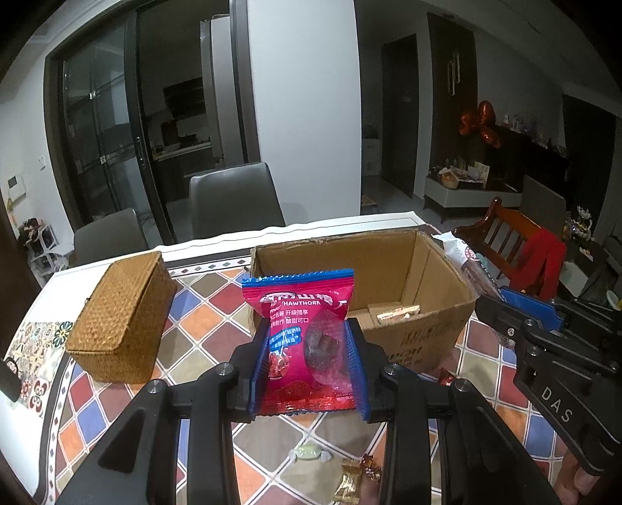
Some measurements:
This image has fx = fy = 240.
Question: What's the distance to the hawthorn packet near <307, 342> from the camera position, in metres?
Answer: 0.096 m

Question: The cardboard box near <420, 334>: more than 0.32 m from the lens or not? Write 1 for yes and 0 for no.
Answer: 0

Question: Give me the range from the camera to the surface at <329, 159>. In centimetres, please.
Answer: 130.0 cm

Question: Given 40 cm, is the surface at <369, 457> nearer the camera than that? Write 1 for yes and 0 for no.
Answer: 1

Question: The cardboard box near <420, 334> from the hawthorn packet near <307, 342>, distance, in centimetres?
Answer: 16.2 cm

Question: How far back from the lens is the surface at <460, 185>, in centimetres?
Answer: 192.8 cm

